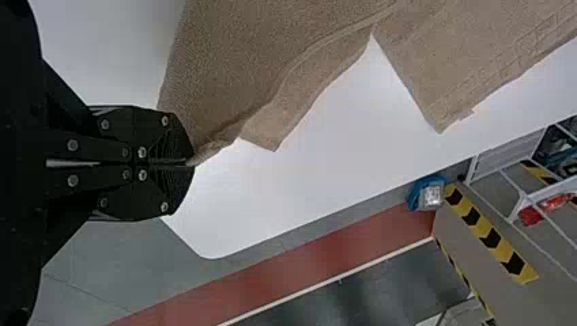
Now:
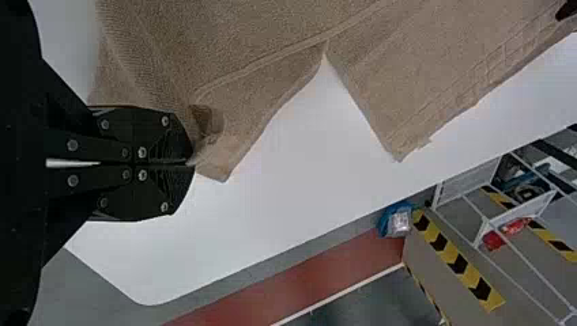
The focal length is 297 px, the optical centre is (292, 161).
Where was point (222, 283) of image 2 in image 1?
[256, 249]
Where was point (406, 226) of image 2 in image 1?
[437, 200]
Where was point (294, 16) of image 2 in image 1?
[348, 0]
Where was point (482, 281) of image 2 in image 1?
[515, 256]
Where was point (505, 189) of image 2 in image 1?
[548, 164]
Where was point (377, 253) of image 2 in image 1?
[406, 226]
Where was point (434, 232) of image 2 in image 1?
[467, 207]
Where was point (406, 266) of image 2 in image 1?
[435, 240]
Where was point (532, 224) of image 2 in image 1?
[574, 200]
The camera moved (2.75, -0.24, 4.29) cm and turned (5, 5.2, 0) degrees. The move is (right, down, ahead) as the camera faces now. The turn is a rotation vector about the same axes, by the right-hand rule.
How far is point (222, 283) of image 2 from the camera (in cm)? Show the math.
Same point in image 1: (256, 249)
Lens distortion: small
Corrected for the turn = (256, 249) rotated by (-5, -5.2, 0) degrees = (227, 280)
Disparity in x = 227 - 222 = 5 px, too small to triangulate
Estimated depth ~ 202.0 cm
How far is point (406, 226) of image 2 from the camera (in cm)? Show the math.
Same point in image 1: (437, 200)
Lens distortion: small
Corrected for the turn = (437, 200) rotated by (-5, -5.2, 0) degrees = (407, 225)
Disparity in x = 407 - 406 = 1 px, too small to triangulate
Estimated depth ~ 216.9 cm
